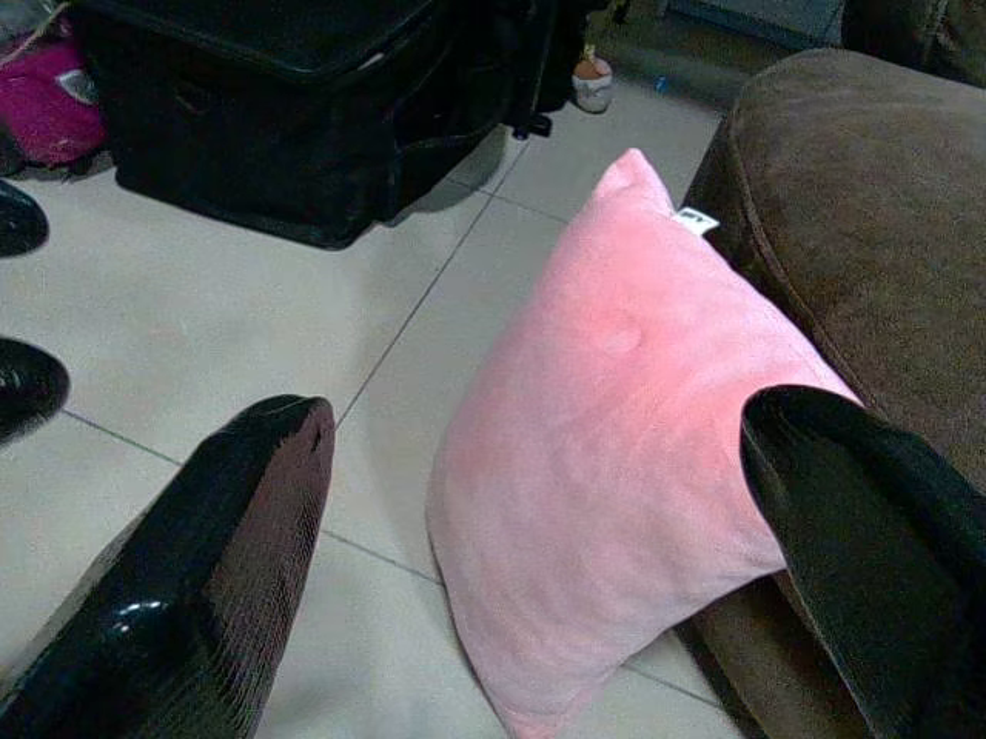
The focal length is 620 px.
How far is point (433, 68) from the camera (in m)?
0.831
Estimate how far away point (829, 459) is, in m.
0.079
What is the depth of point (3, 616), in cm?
50.7
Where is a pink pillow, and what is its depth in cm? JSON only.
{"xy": [593, 516], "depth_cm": 32.1}
